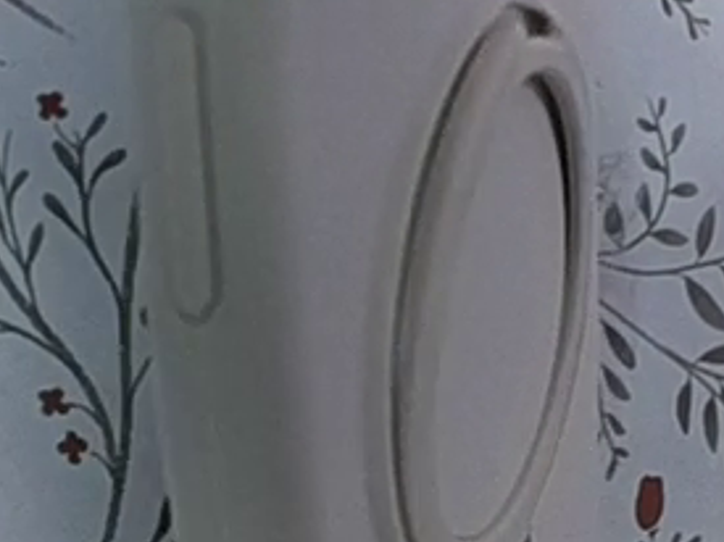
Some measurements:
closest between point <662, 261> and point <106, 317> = Point <106, 317>.
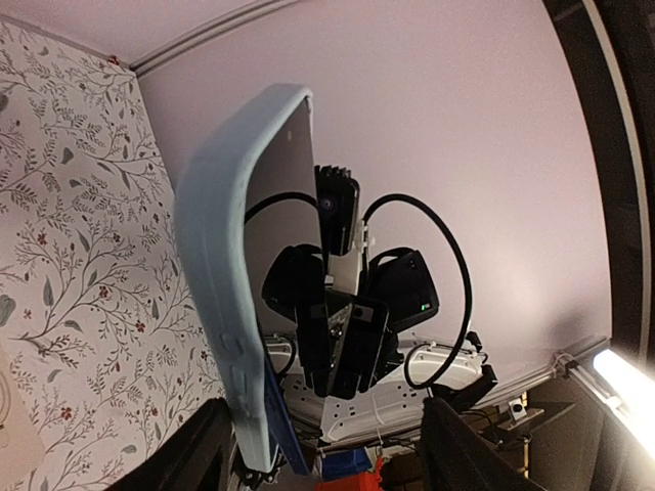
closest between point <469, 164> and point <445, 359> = Point <445, 359>.
